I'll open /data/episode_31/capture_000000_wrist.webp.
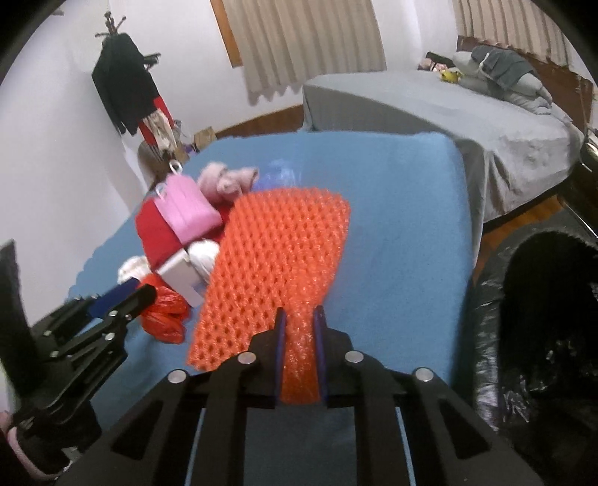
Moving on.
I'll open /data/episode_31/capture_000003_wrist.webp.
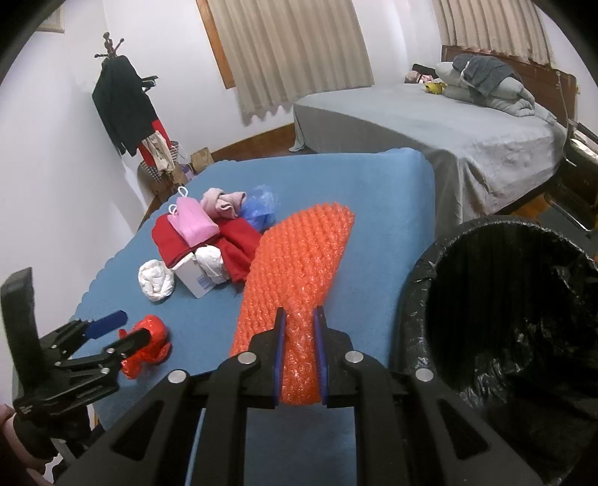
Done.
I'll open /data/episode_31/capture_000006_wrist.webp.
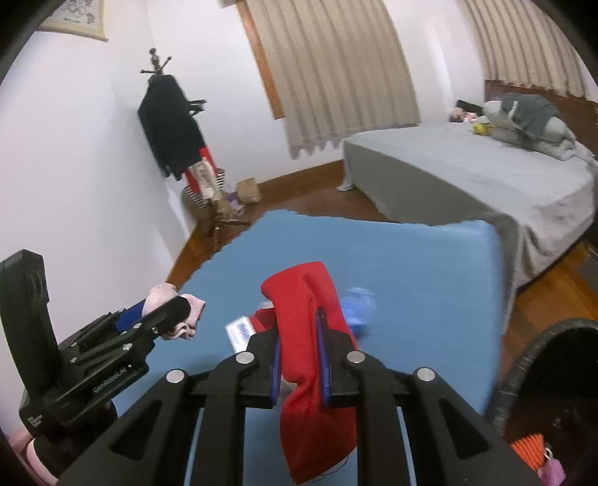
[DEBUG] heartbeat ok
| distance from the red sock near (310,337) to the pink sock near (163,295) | 12 centimetres |
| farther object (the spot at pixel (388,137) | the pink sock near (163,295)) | the spot at pixel (388,137) |
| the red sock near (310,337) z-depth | 11 centimetres |
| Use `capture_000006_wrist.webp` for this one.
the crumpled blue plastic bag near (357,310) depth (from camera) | 24 centimetres |
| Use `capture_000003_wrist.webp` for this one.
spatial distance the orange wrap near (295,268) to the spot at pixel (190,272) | 15 centimetres |
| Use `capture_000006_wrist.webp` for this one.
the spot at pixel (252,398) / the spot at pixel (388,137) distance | 179 centimetres |
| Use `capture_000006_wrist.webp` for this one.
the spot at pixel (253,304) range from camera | 38 centimetres |
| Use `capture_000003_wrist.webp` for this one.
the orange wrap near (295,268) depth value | 14 centimetres |
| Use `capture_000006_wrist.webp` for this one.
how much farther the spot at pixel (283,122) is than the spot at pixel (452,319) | 189 centimetres |
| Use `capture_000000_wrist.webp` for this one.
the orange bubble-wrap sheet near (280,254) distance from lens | 15 centimetres |
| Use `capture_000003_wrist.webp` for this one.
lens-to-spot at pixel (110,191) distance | 109 centimetres |
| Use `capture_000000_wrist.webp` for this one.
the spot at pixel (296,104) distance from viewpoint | 211 centimetres |
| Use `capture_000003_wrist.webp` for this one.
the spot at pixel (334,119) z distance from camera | 119 centimetres |
